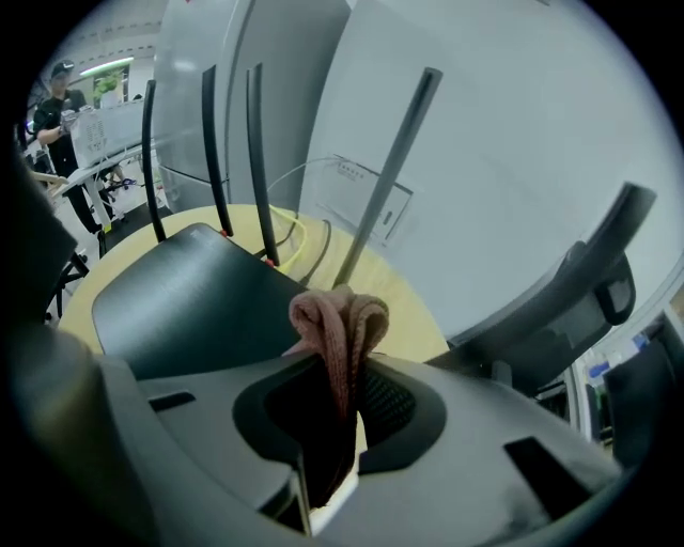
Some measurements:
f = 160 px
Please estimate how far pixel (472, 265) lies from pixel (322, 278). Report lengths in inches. Around 19.0 inches.
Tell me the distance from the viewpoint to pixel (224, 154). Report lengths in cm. Around 32.9 centimeters.
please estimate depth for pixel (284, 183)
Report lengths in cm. It's 70.1 centimeters away.
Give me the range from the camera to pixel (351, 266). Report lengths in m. 0.142 meters, roughly.
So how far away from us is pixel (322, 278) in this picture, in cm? 23.5 centimeters from the camera.
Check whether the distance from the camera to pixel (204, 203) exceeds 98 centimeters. No
